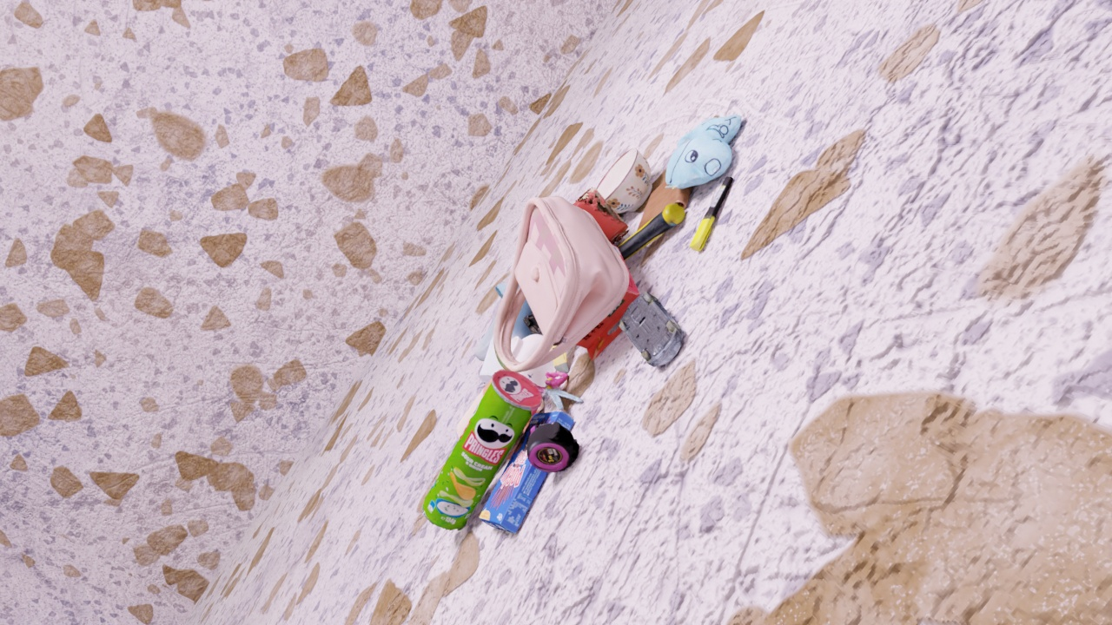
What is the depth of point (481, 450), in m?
1.020
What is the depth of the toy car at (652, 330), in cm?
91.3
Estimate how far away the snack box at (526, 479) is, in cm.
100.2
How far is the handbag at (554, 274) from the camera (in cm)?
106.6
